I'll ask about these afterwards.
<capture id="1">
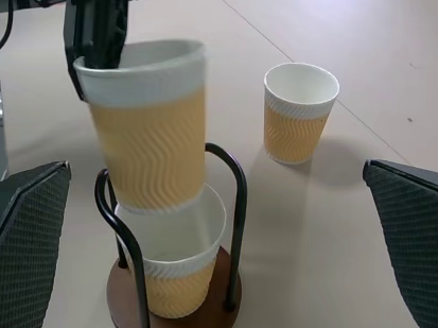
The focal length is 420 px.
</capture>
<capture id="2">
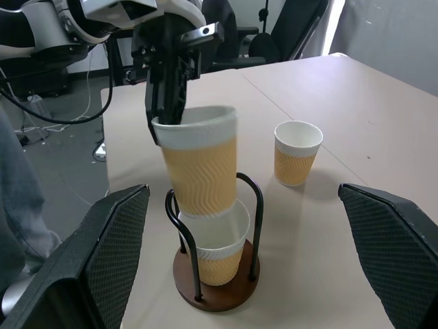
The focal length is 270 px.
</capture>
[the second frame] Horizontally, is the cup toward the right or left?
Right.
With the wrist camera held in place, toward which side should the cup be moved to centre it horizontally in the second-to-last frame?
Left.
